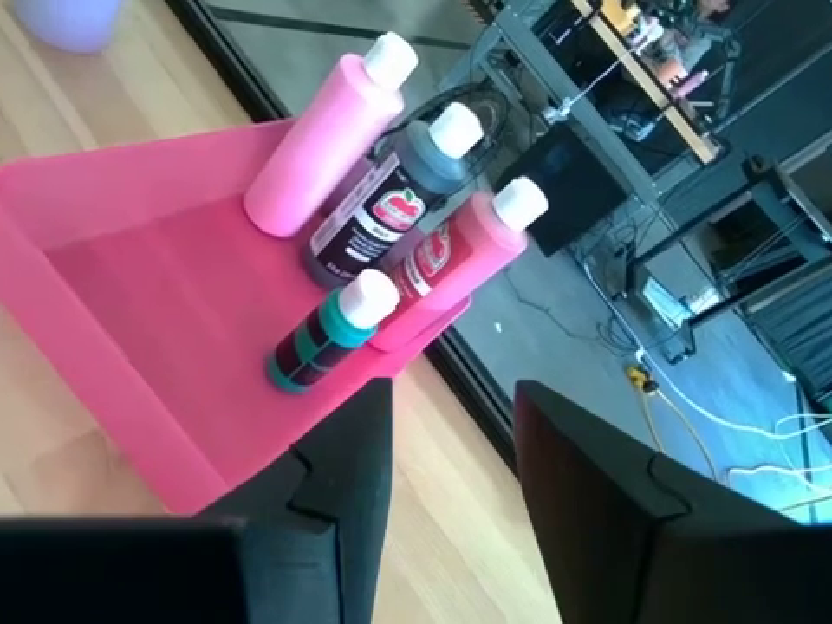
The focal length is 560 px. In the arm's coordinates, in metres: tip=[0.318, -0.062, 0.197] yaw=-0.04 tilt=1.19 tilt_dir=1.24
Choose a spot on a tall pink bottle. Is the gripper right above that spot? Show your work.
Tall pink bottle: at (357, 104)
Where the gripper would land: below the picture
Error right in the picture ≈ 0.012 m
Error up in the picture ≈ 0.262 m
Picture right, in the arm's axes = (cos(yaw), sin(yaw)) = (cos(-0.04), sin(-0.04)) = (0.999, -0.040)
Picture up, in the arm's axes = (-sin(yaw), cos(yaw)) = (0.040, 0.999)
Move = error right × picture right + error up × picture up = 0.012 × (0.999, -0.040) + 0.262 × (0.040, 0.999) = (0.022, 0.261) m
Target = tip + move = (0.318, -0.062) + (0.022, 0.261) = (0.340, 0.199) m
Distance to move = √(0.022² + 0.261²) = 0.262 m
Lined up (within 0.02 m)? 0.262 ≥ 0.02, so no
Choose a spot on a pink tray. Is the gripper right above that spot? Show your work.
Pink tray: at (153, 293)
Where the gripper would land: below the picture
Error right in the picture ≈ -0.044 m
Error up in the picture ≈ 0.169 m
Picture right, in the arm's axes = (cos(yaw), sin(yaw)) = (cos(-0.04), sin(-0.04)) = (0.999, -0.040)
Picture up, in the arm's axes = (-sin(yaw), cos(yaw)) = (0.040, 0.999)
Move = error right × picture right + error up × picture up = -0.044 × (0.999, -0.040) + 0.169 × (0.040, 0.999) = (-0.037, 0.171) m
Target = tip + move = (0.318, -0.062) + (-0.037, 0.171) = (0.281, 0.109) m
Distance to move = √((-0.037)² + 0.171²) = 0.175 m
Lined up (within 0.02 m)? 0.175 ≥ 0.02, so no
